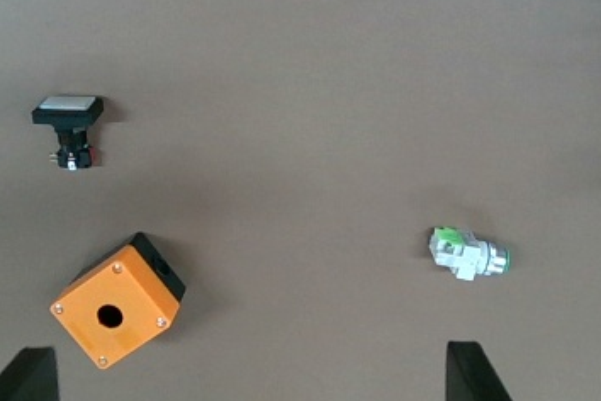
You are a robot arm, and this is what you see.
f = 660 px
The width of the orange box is 10 cm.
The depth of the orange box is 54 cm.
